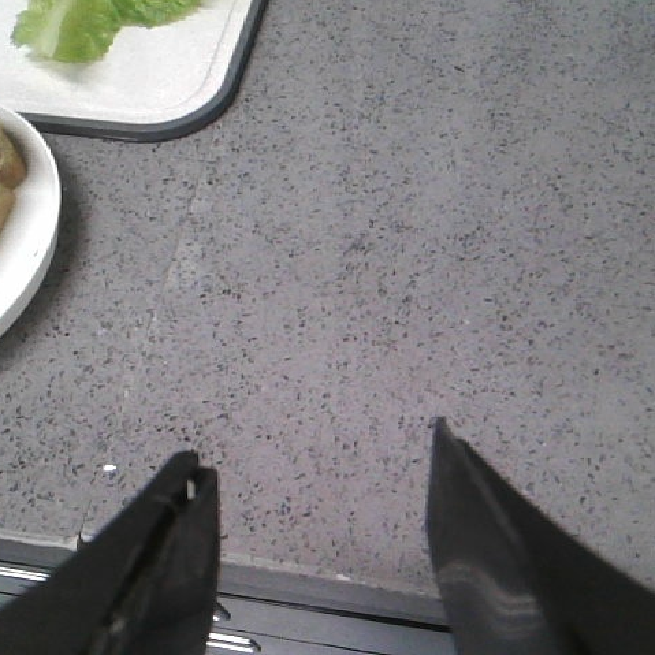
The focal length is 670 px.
In the tool frame, where vertically is the lettuce at pixel column 62, row 29 compared with the gripper's line of pointing? [centimeters]
Answer: up by 8.4 centimeters
Which way must you shift to be aligned with the plate at pixel column 7, row 282: left or right?
Answer: left
Tool tip moves 40 centimeters along its heading. Still short of the plate at pixel column 7, row 282 afterwards?
Answer: no
is the lettuce at pixel column 62, row 29 on the gripper's right side
Answer: no
